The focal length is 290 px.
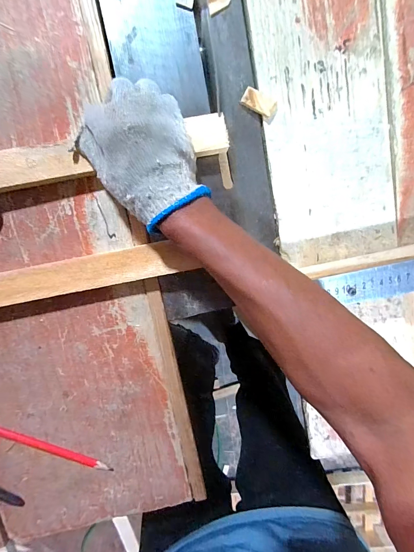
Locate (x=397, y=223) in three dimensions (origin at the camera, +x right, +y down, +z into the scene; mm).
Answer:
(234, -64, 359)

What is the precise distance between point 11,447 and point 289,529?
379mm

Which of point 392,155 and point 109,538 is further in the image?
point 109,538

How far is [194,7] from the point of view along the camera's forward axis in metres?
0.32

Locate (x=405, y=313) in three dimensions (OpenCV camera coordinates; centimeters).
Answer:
(25.8, 4.8, 38.1)

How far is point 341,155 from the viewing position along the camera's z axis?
0.34 m

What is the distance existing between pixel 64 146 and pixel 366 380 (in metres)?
0.34

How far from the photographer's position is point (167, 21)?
316mm

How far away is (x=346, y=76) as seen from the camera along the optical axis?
33.3 centimetres

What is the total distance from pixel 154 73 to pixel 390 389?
370 mm

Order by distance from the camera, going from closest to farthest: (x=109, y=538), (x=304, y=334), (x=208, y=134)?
(x=304, y=334)
(x=208, y=134)
(x=109, y=538)

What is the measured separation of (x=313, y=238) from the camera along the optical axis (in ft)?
1.16

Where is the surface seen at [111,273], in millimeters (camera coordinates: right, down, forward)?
(-105, -3, 324)

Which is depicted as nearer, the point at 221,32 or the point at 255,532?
the point at 221,32

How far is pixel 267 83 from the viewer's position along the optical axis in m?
0.33

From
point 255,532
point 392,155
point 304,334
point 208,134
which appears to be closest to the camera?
point 304,334

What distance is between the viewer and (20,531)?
0.37 metres

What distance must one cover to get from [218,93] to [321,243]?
0.689 feet

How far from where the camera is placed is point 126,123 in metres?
0.25

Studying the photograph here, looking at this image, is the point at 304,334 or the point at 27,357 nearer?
the point at 304,334

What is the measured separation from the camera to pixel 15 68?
0.31 m

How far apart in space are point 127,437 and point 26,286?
218 mm

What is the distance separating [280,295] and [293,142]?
0.20 metres
